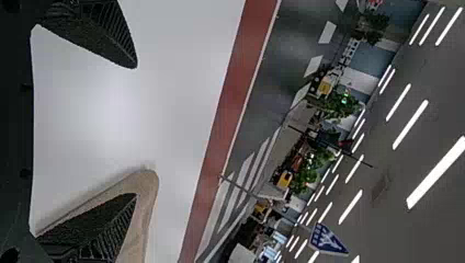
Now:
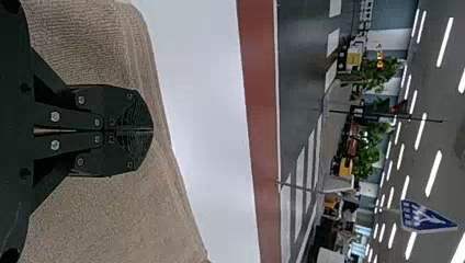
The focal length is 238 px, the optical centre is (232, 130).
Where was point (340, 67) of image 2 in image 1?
[311, 90]
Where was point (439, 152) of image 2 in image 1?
[360, 191]
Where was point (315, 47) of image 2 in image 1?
[297, 64]
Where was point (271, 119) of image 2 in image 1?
[234, 118]
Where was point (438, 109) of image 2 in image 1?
[373, 155]
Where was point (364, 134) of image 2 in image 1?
[311, 155]
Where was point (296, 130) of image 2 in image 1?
[253, 134]
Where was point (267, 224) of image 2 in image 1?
[197, 209]
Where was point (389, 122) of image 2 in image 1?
[334, 152]
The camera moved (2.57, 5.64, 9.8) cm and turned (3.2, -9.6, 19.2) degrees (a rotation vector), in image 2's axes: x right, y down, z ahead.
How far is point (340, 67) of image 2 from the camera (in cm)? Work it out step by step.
In image 1: (311, 90)
Lens distortion: small
Corrected for the turn = (311, 90) rotated by (-3.2, 9.6, -19.2) degrees = (339, 69)
Parallax in y = 69 − 67 = 2 px, too small to triangulate
Estimated depth ≈ 809.1 cm
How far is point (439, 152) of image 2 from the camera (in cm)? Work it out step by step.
In image 1: (360, 191)
Lens distortion: small
Corrected for the turn = (360, 191) rotated by (-3.2, 9.6, -19.2) degrees = (436, 154)
Parallax in x = 436 − 439 = -3 px, too small to triangulate
Estimated depth ≈ 549.3 cm
